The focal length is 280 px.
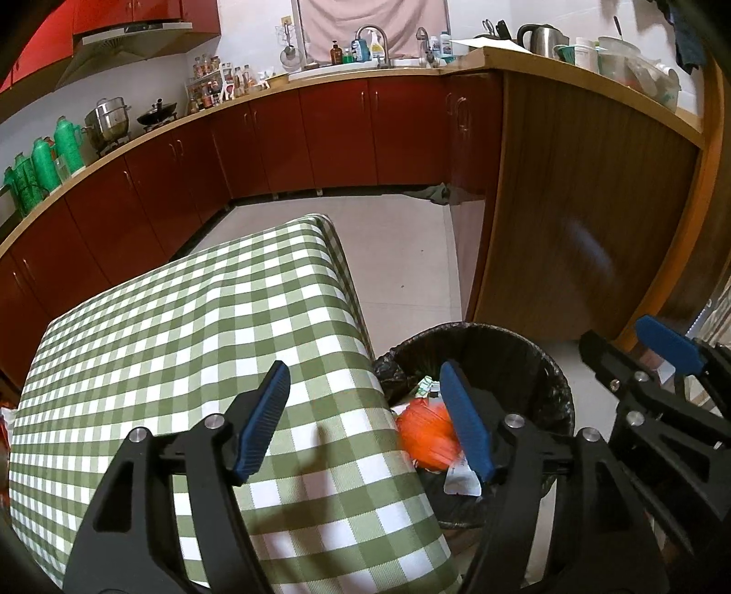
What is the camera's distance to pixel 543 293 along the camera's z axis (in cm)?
60.3

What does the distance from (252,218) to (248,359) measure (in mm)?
1662

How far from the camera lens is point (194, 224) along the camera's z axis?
1444mm

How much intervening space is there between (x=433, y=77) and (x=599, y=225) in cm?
117.0

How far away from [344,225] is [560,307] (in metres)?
1.089

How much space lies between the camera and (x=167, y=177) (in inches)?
45.09

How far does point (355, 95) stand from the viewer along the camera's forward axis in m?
1.218

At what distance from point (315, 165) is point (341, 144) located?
214 mm

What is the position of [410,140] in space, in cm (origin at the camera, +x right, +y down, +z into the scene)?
(24.5, -85.0, 137.3)

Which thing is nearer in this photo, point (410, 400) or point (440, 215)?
point (410, 400)

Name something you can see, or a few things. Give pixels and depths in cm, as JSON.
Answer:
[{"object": "dark rag", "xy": [434, 192], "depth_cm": 151.0}, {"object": "tall wooden counter panel", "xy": [571, 206], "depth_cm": 43.5}, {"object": "orange plastic bag", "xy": [425, 439], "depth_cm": 24.4}, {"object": "black-lined trash bin", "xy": [502, 334], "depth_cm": 29.1}, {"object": "green-checked tablecloth", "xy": [183, 343], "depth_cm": 19.0}]

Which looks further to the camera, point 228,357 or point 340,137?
point 340,137

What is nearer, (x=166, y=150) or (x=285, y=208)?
(x=166, y=150)

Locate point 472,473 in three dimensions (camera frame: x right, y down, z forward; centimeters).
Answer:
(10.6, 17.8, 22.7)

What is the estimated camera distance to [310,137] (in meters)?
1.420

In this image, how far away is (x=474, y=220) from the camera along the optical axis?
653 millimetres

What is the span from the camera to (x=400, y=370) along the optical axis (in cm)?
29.2

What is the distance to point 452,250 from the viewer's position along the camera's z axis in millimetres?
1180
